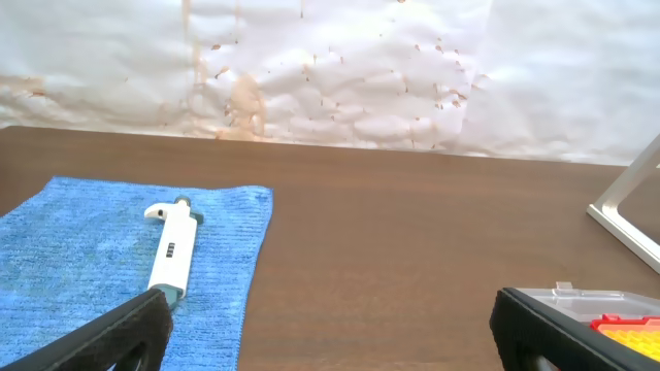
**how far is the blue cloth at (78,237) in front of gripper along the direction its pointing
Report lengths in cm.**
Close to 20.3 centimetres.

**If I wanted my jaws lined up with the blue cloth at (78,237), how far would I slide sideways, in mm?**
I'd say 274 millimetres left.

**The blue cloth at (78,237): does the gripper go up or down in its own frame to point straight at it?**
Move the gripper down.

